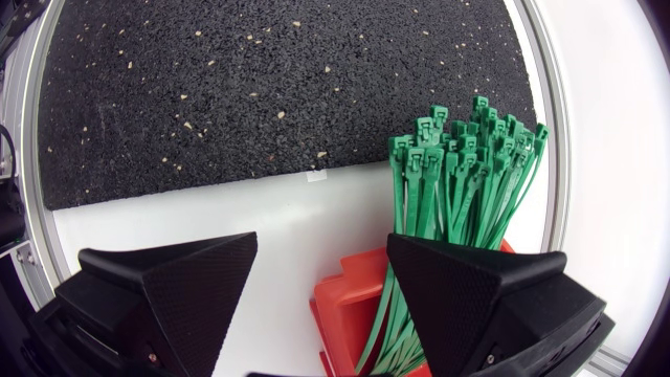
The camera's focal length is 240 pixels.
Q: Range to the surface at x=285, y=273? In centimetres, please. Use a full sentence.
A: The distance from the camera to the surface at x=285, y=273 is 17.5 centimetres.
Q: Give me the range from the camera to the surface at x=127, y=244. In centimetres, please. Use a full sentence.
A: The camera sees the surface at x=127, y=244 at a depth of 13.7 centimetres.
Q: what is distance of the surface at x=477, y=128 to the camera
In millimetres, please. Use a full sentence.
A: Looking through the camera, the surface at x=477, y=128 is about 104 millimetres away.
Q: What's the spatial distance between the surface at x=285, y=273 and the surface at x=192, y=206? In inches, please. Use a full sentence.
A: Measured point to point, the surface at x=285, y=273 and the surface at x=192, y=206 are 3.4 inches apart.
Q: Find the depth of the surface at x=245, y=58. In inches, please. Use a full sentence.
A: The distance from the camera to the surface at x=245, y=58 is 5.6 inches.
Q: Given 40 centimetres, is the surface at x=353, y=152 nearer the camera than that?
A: yes
